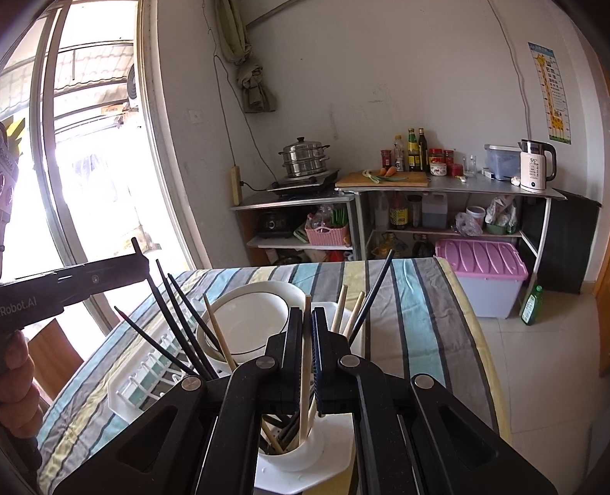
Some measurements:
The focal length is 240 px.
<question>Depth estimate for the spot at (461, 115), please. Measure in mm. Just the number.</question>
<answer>1002</answer>
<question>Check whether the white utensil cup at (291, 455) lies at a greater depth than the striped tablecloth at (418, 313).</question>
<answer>No.</answer>
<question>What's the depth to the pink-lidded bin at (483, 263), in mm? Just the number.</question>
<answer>968</answer>
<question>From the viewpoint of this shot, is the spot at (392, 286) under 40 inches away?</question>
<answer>Yes.</answer>
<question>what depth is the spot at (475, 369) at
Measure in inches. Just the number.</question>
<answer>8.4</answer>
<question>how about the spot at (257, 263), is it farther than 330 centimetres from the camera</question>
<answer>No.</answer>
